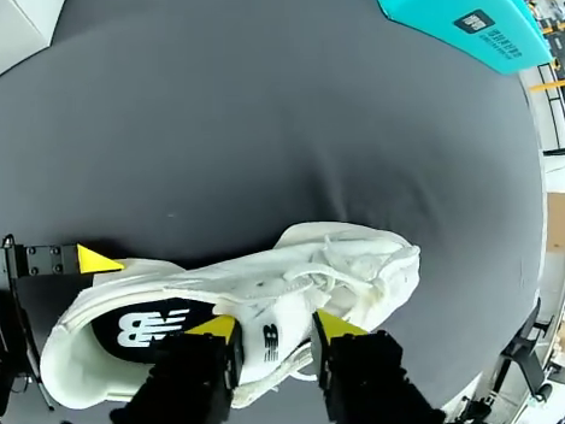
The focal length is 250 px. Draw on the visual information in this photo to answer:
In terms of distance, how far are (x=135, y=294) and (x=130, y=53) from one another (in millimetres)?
203

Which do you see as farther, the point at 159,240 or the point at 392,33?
the point at 392,33

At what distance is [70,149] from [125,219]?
0.279ft

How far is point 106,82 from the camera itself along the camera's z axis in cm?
16.2

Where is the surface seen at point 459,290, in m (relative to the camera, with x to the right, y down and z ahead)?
(0.263, 0.115, 0.295)

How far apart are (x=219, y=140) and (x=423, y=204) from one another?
0.749ft

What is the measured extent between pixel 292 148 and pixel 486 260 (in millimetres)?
372

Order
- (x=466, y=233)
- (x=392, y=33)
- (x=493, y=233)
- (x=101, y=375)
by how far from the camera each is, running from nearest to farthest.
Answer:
1. (x=101, y=375)
2. (x=392, y=33)
3. (x=466, y=233)
4. (x=493, y=233)

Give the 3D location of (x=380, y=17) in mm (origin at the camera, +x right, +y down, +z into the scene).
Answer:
(127, -254, 238)

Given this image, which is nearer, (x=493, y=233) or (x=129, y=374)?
(x=129, y=374)

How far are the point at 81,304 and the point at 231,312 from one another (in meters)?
0.098

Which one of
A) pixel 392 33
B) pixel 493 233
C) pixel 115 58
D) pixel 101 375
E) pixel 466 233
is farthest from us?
pixel 493 233

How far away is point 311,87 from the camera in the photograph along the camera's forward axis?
0.216 metres

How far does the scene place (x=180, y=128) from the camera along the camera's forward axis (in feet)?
0.608

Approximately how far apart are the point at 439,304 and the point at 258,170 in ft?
0.958

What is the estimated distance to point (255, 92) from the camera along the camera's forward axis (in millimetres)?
201

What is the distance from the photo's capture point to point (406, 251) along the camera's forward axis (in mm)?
167

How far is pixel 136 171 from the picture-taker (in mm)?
177

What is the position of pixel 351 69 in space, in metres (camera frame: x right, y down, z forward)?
(0.072, -0.149, 0.227)

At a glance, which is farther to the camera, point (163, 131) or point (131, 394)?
point (163, 131)

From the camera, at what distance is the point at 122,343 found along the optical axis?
0.455 ft

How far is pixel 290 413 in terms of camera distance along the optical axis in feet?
0.740

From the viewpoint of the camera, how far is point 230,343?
0.294 feet
